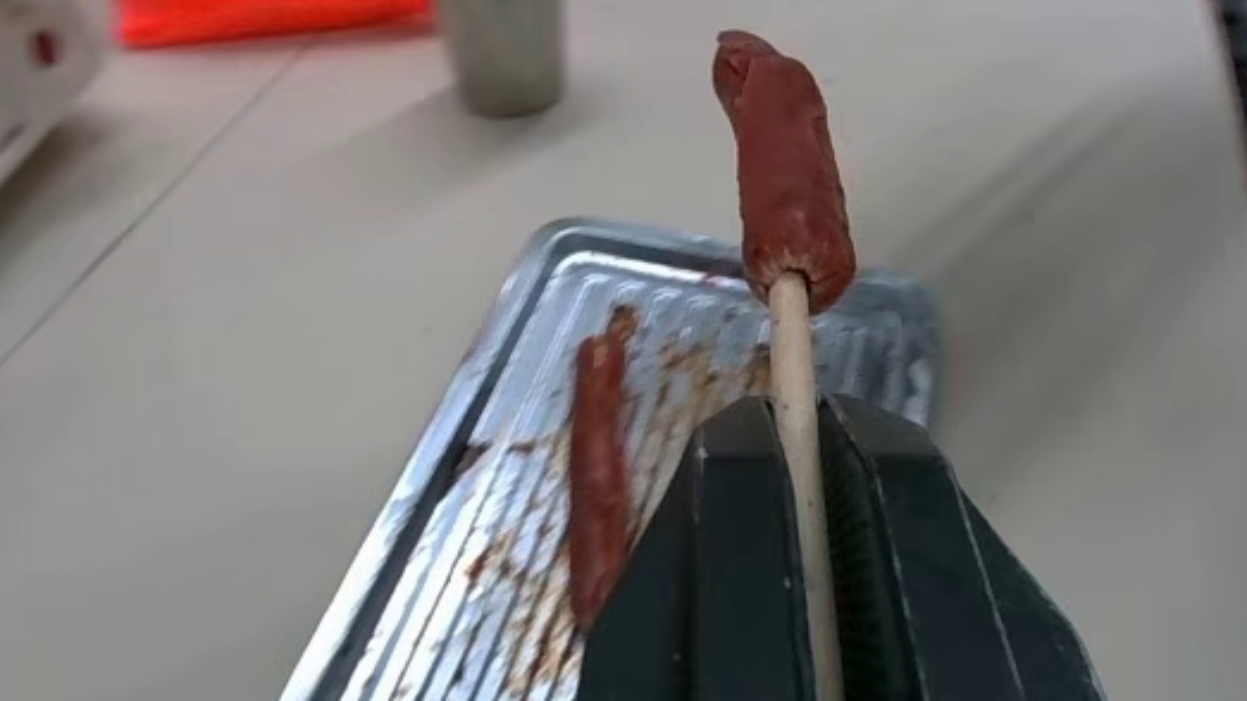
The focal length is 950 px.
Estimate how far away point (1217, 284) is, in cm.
34.1
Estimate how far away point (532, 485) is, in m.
0.267
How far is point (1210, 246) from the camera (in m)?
0.356
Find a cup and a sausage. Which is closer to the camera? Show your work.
Cup: pixel (478, 1), depth ≈ 36.9 cm
Sausage: pixel (795, 232), depth ≈ 11.5 cm
Compare the depths: 11.5 < 36.9
Closer to the camera: sausage
